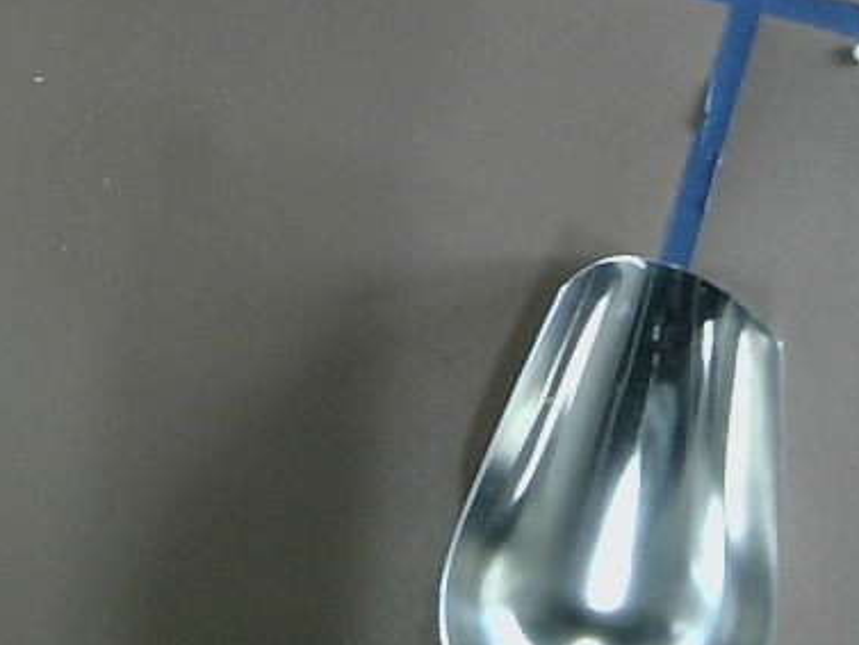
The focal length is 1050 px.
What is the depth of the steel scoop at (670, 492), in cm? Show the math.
True span: about 9.4 cm
Edge pixels: (472, 489), (777, 494)
Apparent span = sqrt((777 - 472)^2 + (494 - 489)^2) = 305 px
Depth = focal length * true span / apparent span = 1050 * 9.4 / 305 = 32.4 cm
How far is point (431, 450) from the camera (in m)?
0.342
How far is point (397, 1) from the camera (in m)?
0.339
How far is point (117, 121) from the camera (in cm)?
34.4
